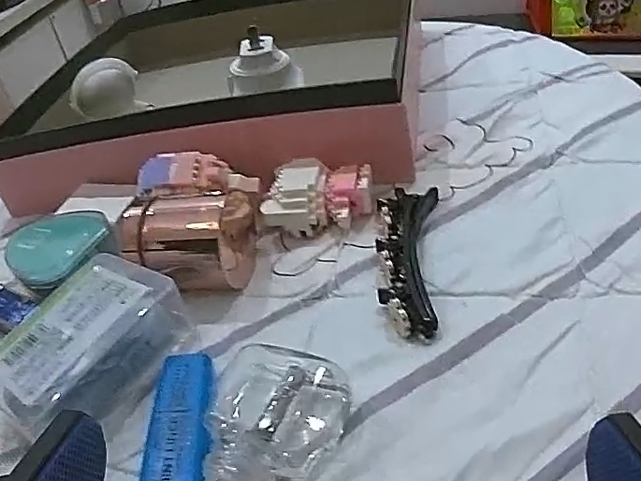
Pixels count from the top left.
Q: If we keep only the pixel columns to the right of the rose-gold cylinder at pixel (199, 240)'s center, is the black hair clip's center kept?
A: yes
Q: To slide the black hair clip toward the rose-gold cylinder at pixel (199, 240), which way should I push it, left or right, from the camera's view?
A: left
